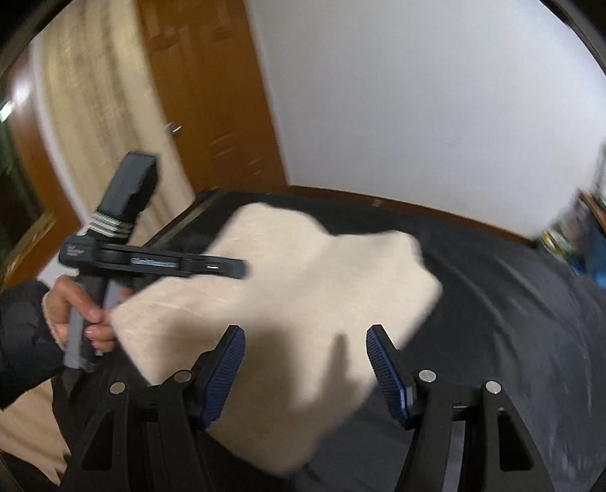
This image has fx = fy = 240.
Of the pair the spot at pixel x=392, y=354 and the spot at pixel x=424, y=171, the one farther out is the spot at pixel x=424, y=171.
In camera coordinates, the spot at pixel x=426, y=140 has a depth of 1114 millimeters.
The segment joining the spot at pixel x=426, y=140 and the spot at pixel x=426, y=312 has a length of 1220 millimeters.
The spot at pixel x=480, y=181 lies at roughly 1060 millimeters from the camera.
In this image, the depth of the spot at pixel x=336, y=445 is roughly 156 millimeters.
